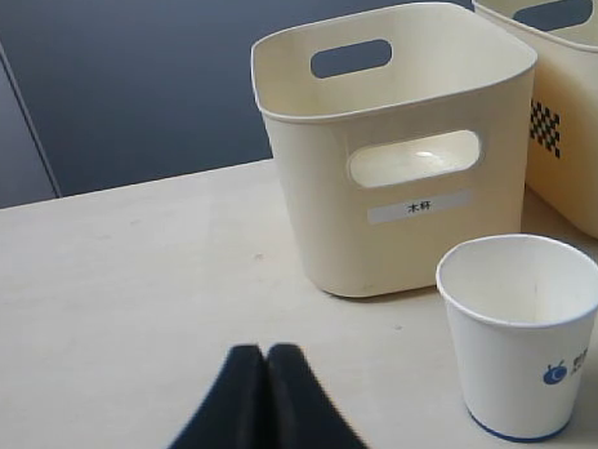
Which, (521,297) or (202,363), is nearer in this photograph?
(521,297)

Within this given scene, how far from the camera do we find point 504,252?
0.375m

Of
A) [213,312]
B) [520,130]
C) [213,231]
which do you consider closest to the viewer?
[520,130]

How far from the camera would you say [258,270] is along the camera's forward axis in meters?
0.540

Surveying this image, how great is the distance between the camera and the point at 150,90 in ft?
3.379

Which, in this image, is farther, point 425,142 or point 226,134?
point 226,134

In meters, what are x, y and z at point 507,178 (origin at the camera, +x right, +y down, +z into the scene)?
(0.143, -0.032, 0.451)

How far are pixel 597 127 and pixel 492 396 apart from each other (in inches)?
8.91

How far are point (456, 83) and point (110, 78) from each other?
2.063ft

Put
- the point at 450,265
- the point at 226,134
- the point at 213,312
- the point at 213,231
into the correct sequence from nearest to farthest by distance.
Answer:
1. the point at 450,265
2. the point at 213,312
3. the point at 213,231
4. the point at 226,134

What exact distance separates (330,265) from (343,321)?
0.139 ft

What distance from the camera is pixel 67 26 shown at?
0.976m

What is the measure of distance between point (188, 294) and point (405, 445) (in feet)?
0.756

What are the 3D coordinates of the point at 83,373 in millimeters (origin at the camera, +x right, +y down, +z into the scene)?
(-157, 108, 454)

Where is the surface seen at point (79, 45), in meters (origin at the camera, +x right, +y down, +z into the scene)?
(-0.348, -0.283, 0.989)

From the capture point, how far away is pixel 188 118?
1.055 m

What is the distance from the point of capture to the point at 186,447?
0.080 m

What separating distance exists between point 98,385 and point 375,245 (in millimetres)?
219

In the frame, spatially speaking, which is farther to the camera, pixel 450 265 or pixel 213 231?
pixel 213 231

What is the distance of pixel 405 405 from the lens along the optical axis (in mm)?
386

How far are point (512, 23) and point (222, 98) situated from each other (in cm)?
60.4

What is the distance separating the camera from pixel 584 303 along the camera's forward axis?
1.111ft

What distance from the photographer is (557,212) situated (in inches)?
21.85
